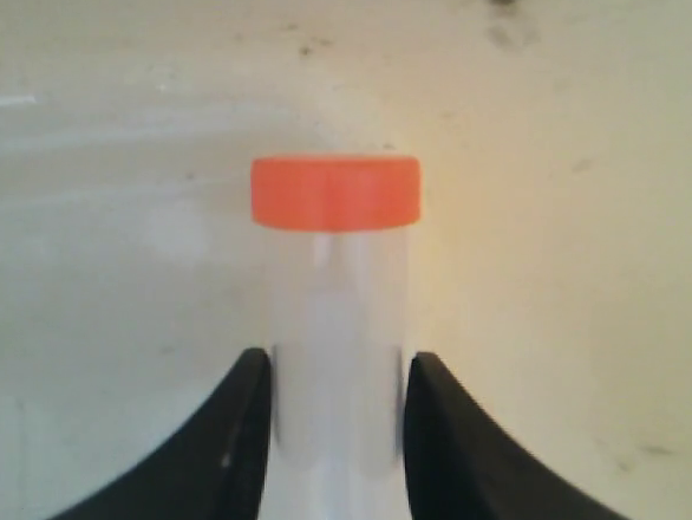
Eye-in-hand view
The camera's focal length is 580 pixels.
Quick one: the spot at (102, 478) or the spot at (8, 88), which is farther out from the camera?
the spot at (102, 478)

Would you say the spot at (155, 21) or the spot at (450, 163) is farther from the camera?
the spot at (450, 163)

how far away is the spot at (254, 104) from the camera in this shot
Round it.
0.15 metres

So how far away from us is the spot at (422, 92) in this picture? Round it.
0.16 metres

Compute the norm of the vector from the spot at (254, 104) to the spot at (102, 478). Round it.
0.10 metres

